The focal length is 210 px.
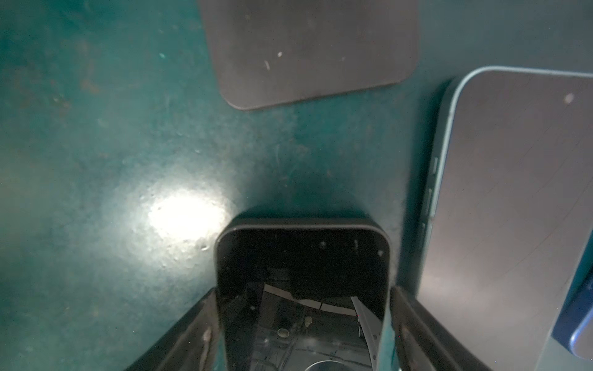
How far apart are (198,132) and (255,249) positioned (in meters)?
0.049

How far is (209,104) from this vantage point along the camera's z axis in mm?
79

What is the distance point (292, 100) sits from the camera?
75mm

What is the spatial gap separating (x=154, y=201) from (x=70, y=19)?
0.211ft

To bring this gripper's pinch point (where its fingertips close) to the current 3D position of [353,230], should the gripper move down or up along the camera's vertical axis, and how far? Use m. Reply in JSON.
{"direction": "up", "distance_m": 0.032}

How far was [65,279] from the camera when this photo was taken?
3.58 inches

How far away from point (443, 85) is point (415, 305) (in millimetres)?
78

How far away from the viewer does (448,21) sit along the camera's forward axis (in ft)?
0.251

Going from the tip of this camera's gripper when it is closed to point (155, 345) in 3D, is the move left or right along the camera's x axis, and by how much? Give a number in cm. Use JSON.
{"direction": "left", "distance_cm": 4.6}

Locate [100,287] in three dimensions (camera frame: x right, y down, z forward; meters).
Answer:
(-0.091, 0.045, 0.093)

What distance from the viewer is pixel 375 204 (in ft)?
0.297

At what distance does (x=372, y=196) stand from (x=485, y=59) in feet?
0.213

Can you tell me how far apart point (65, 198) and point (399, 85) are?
139 mm

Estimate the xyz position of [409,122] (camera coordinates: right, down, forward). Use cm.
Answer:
(4.2, -2.2, 8.4)

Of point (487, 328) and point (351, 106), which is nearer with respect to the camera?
point (351, 106)

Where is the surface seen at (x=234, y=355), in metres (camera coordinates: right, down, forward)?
(-0.031, 0.074, 0.093)

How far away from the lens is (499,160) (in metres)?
0.087

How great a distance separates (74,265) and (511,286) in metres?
0.199

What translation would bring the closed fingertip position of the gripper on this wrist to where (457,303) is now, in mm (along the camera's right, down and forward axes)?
(75, 5, 6)

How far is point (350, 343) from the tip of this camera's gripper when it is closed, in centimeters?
3.0

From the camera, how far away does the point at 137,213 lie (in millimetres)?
86

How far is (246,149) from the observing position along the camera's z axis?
83 millimetres

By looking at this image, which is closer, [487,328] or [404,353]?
[404,353]

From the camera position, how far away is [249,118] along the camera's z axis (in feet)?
0.264

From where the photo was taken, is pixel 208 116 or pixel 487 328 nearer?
pixel 208 116
